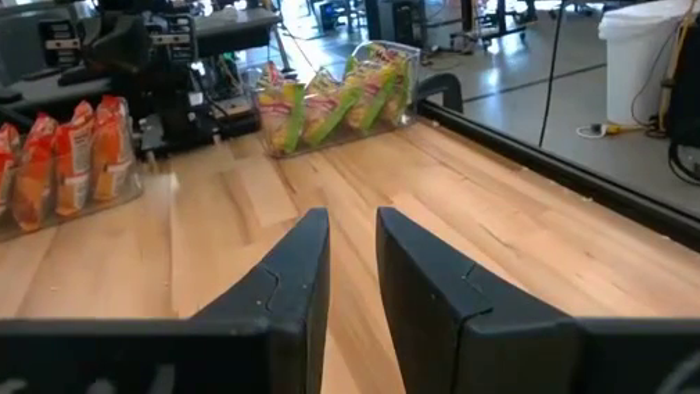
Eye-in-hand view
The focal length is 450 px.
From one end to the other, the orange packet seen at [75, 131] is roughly 145 mm.
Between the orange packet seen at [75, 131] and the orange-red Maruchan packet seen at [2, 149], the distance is 86 mm.
